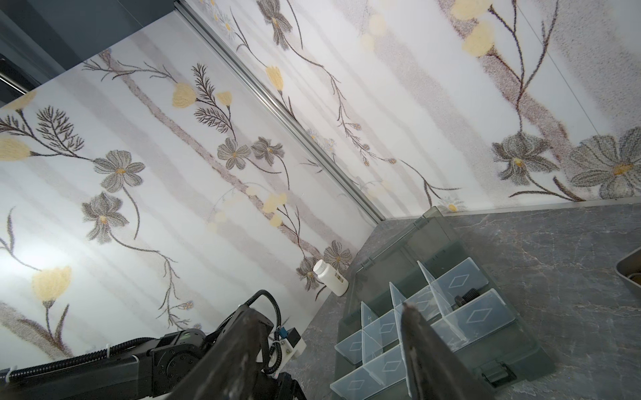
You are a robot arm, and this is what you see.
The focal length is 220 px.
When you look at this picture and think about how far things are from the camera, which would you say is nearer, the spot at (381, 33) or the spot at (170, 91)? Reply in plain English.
In the comparison between the spot at (381, 33) and the spot at (170, 91), the closer to the camera is the spot at (381, 33).
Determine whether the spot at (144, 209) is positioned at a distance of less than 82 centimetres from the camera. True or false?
True
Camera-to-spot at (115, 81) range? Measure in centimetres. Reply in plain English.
Looking through the camera, the spot at (115, 81) is about 63.9 centimetres away.
